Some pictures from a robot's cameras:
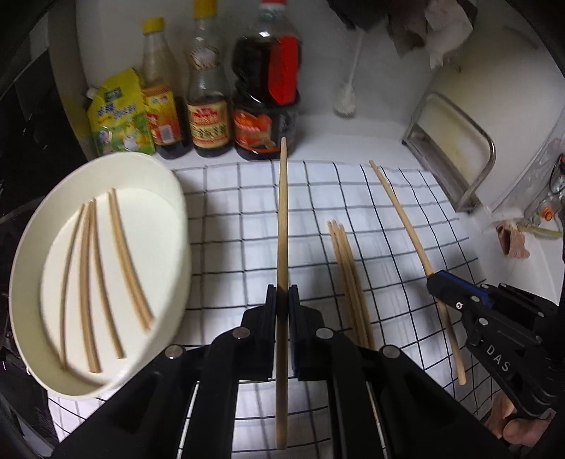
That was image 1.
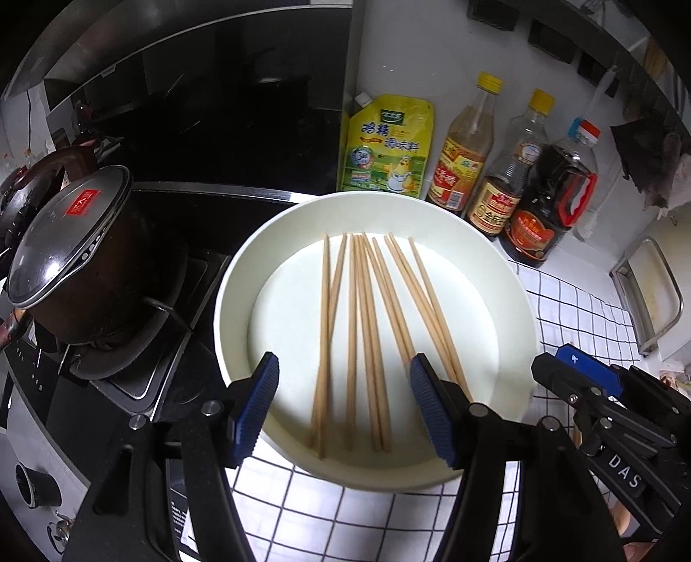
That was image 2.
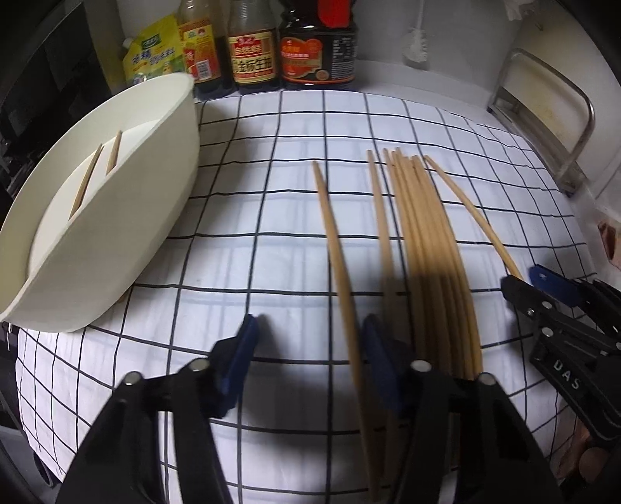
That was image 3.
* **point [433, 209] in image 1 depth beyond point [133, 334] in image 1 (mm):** 143
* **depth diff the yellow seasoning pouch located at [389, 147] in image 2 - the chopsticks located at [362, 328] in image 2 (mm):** 104
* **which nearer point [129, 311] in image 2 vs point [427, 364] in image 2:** point [427, 364] in image 2
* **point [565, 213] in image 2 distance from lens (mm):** 273
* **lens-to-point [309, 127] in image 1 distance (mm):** 379
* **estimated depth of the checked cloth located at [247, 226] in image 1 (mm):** 260
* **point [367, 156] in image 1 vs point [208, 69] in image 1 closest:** point [208, 69] in image 1
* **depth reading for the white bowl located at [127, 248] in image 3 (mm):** 106
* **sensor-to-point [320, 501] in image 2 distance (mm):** 175
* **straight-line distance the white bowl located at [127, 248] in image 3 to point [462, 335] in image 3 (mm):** 202
